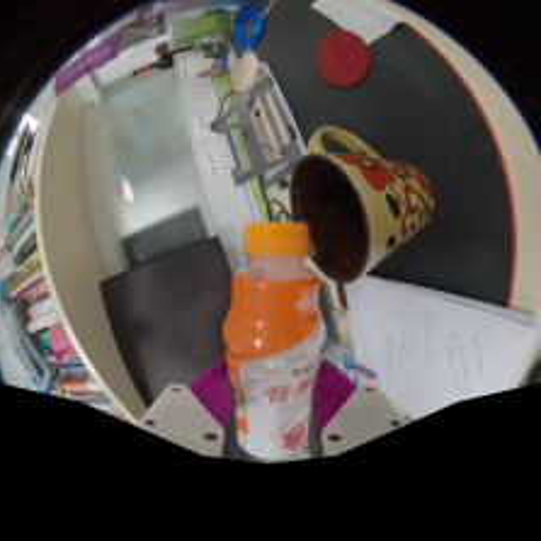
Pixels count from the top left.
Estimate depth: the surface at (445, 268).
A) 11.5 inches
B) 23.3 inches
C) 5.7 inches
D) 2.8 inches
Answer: C) 5.7 inches
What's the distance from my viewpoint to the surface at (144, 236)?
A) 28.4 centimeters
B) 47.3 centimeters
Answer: B) 47.3 centimeters
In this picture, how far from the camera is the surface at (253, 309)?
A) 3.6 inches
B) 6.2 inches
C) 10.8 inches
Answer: A) 3.6 inches
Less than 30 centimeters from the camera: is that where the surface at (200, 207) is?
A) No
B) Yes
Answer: A) No
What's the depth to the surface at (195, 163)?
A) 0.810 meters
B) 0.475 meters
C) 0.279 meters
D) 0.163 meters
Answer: B) 0.475 meters
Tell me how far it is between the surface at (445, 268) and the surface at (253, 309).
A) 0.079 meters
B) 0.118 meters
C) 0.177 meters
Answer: C) 0.177 meters
